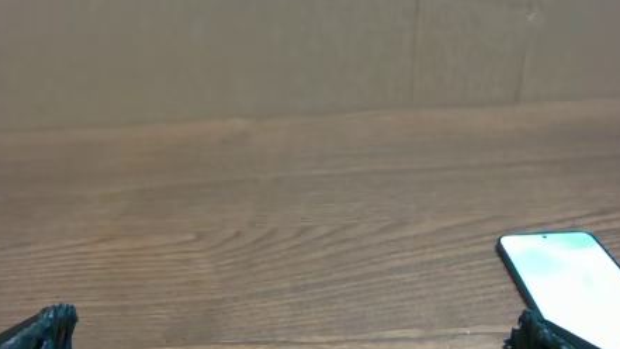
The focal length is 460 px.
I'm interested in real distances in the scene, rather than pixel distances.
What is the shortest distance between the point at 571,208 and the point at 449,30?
0.914 ft

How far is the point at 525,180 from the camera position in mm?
451

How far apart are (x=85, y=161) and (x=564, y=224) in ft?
1.645

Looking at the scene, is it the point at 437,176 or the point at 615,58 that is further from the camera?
the point at 615,58

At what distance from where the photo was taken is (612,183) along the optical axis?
44.0 cm

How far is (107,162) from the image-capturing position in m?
0.521

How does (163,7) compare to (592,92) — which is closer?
(163,7)

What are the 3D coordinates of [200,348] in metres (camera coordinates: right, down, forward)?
(-0.071, 0.113, 0.294)

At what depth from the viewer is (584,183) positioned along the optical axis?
44.2cm

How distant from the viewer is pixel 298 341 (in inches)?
11.69

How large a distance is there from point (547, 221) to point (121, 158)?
0.450 m

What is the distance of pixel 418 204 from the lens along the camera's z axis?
42.5 centimetres

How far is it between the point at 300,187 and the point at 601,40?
1.480 ft

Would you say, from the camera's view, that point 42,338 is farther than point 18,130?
No

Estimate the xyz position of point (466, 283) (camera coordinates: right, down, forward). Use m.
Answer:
(0.114, 0.080, 0.336)

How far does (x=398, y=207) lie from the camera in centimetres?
42.2

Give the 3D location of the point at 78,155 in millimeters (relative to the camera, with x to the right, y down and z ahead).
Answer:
(-279, -23, 542)

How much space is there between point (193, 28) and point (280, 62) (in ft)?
0.378

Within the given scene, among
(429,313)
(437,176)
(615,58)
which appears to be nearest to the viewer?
(429,313)

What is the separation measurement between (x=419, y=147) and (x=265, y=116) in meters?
0.214

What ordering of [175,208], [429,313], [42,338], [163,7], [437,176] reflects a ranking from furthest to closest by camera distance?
[163,7], [437,176], [175,208], [429,313], [42,338]

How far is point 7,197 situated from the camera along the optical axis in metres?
0.465

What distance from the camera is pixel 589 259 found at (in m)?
0.339
